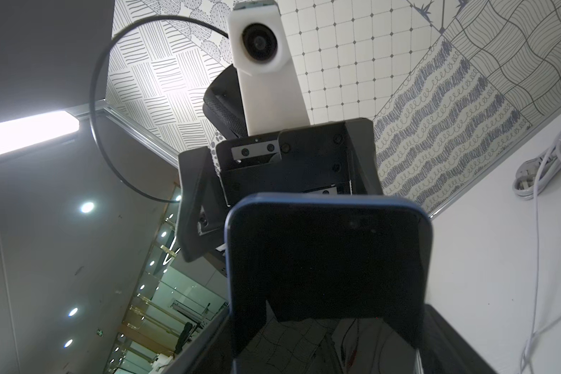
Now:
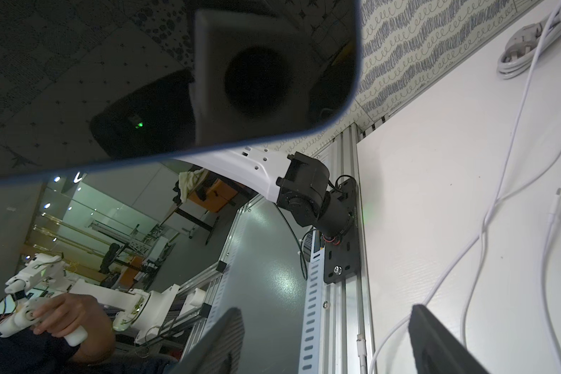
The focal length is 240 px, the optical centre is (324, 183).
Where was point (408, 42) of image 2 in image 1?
[434, 158]
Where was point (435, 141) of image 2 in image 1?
[470, 254]
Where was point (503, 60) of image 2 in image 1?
[516, 186]
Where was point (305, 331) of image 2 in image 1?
out of view
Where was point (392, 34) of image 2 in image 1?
[419, 154]
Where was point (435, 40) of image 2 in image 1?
[459, 154]
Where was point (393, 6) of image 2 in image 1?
[416, 136]
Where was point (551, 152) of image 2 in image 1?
out of view
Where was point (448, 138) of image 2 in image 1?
[482, 254]
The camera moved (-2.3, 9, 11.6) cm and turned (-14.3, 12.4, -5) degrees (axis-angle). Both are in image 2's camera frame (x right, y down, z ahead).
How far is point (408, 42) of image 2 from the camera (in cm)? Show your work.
Same point in image 1: (434, 158)
Lens distortion: small, but non-square pixels can throw off triangulation
Depth ~ 53.3 cm
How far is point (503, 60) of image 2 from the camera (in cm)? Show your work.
Same point in image 1: (516, 186)
Lens distortion: small, but non-square pixels can throw off triangulation
Depth ~ 35.6 cm
